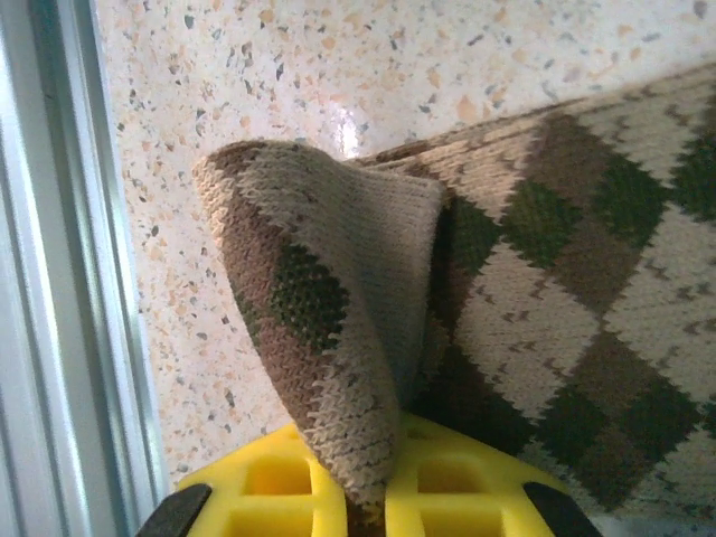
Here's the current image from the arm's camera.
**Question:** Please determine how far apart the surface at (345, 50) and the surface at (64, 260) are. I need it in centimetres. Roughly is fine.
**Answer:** Roughly 12 centimetres.

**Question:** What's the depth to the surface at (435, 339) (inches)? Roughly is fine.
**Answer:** Looks like 4 inches.

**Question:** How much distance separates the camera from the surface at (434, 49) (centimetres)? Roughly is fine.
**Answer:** Looks like 9 centimetres.

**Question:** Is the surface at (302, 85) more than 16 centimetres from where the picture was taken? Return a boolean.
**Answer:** False

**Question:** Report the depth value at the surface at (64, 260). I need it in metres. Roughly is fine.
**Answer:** I'd estimate 0.15 metres.

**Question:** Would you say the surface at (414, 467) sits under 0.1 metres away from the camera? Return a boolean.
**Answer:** True

